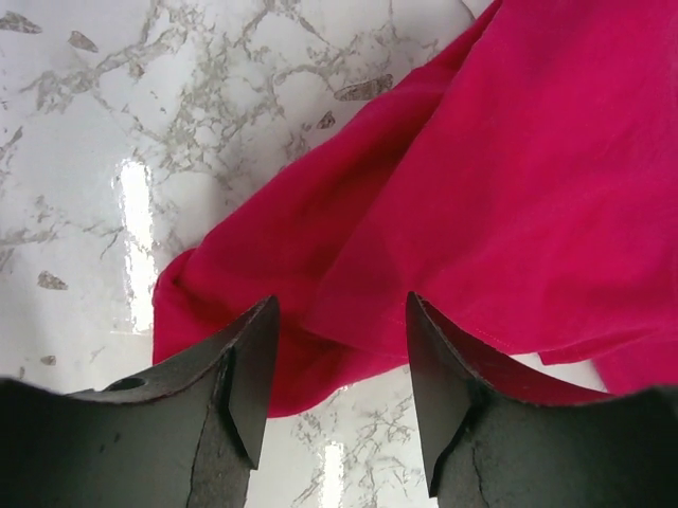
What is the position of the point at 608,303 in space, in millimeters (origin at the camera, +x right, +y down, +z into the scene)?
(116, 21, 181)

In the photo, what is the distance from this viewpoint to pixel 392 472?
22.7cm

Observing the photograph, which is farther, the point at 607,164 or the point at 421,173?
the point at 607,164

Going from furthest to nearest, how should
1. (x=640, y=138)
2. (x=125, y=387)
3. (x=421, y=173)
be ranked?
(x=640, y=138) → (x=421, y=173) → (x=125, y=387)

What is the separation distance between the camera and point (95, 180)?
6.17 inches

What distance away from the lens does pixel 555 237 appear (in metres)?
0.173

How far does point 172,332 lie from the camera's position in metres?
0.152

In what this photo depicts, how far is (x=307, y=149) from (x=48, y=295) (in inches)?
4.67

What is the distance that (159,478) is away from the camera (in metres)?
0.060

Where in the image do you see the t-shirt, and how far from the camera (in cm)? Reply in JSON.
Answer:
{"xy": [509, 189], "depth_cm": 15.8}

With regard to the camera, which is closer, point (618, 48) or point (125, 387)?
point (125, 387)

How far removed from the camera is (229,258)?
0.502 feet

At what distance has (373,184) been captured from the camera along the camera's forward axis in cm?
16.1

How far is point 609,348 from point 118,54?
0.247 metres

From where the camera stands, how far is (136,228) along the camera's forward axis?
0.165 metres

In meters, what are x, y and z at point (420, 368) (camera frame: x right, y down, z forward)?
(0.022, 0.033, 0.120)

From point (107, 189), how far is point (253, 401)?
0.106 metres
